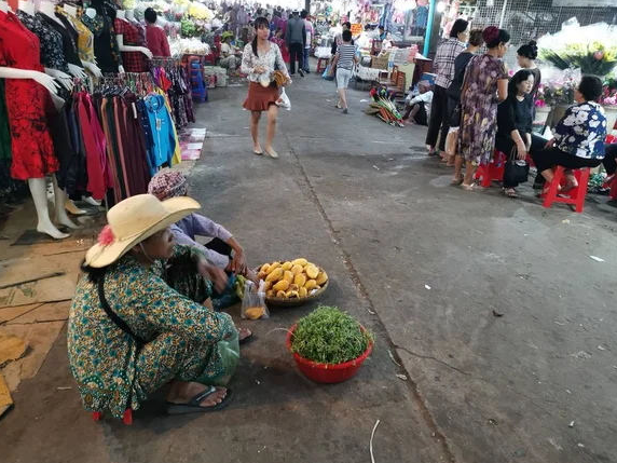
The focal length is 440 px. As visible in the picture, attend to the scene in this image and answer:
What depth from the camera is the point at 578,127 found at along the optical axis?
16.5ft

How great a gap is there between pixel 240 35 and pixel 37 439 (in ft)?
61.0

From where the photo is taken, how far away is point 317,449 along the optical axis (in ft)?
7.25

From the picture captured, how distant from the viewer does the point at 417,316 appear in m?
3.27

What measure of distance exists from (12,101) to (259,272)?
99.1 inches

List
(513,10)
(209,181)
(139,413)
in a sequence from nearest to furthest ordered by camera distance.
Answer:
(139,413)
(209,181)
(513,10)

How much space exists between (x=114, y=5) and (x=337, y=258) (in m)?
5.74

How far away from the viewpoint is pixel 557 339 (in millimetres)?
3103

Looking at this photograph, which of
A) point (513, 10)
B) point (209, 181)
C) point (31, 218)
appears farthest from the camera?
point (513, 10)

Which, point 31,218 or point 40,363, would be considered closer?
point 40,363

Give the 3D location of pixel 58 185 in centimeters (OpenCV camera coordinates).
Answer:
(-229, -43, 405)

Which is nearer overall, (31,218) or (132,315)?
(132,315)

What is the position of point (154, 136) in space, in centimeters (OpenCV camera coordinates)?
(-151, -93, 433)

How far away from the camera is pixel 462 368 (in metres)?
2.79

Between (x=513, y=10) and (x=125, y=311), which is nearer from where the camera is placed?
(x=125, y=311)

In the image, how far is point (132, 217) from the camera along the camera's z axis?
1.90 metres

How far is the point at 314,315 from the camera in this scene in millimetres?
2654

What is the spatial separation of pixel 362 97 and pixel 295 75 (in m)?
3.92

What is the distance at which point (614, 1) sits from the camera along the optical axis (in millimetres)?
8548

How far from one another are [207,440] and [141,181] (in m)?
2.71

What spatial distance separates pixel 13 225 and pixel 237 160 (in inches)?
117

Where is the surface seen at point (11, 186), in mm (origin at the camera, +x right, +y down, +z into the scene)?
(-3182, -486, 4745)

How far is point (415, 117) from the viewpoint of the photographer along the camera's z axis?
32.2 ft
